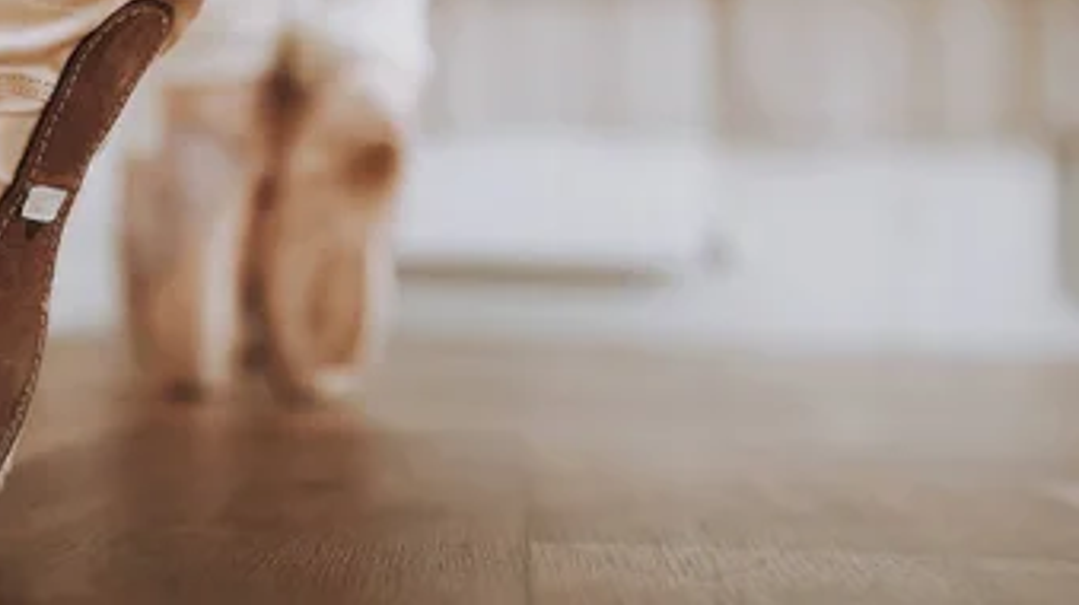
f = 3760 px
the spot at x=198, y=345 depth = 6.4 feet
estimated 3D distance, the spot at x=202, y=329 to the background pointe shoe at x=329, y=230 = 0.3 feet
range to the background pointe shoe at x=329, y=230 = 6.5 feet
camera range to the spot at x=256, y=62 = 6.3 feet
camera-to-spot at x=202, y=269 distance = 6.4 feet
